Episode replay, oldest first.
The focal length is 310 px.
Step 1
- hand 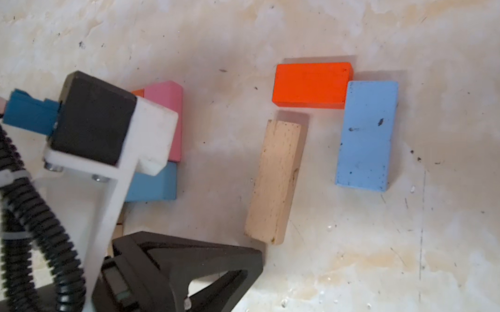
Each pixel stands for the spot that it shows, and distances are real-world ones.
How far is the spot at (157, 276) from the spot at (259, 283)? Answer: around 9.5 centimeters
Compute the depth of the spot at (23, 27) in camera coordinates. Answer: around 39.5 centimeters
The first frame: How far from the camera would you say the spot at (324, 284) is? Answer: around 19.5 centimeters
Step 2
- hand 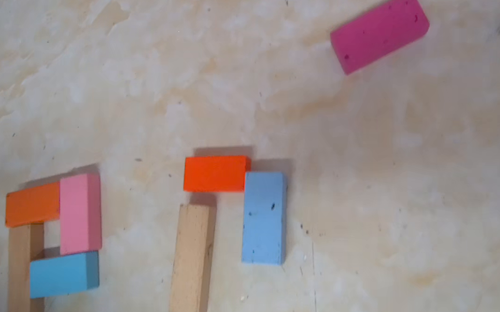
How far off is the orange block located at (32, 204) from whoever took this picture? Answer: around 28.0 centimeters
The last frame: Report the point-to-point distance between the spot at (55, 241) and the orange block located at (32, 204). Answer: around 3.6 centimeters
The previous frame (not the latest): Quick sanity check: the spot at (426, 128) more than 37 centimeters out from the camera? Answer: no
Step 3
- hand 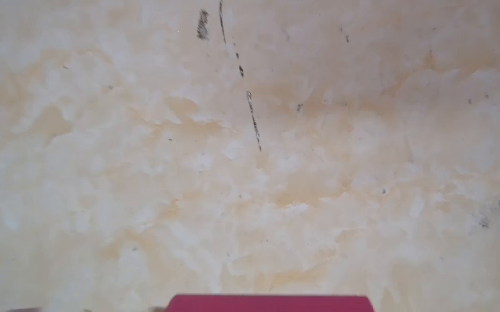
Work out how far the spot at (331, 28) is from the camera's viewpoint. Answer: around 23.4 centimeters
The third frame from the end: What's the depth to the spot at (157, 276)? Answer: around 13.8 centimeters
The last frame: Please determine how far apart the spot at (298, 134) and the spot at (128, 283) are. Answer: around 16.6 centimeters
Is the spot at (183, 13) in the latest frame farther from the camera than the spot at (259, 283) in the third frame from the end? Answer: yes
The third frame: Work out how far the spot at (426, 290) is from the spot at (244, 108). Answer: around 17.2 centimeters
